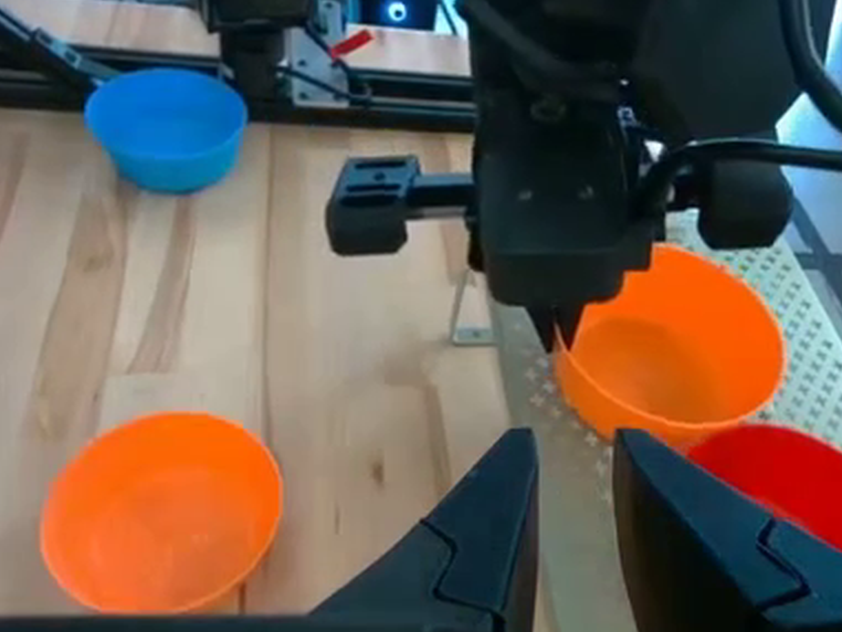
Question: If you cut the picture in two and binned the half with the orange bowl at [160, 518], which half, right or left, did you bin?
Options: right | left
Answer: left

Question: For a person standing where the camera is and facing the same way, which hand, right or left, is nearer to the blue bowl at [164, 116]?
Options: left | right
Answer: left

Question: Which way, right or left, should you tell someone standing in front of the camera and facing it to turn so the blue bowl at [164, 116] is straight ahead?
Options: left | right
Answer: right

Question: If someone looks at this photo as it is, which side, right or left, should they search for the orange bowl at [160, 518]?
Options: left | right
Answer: left

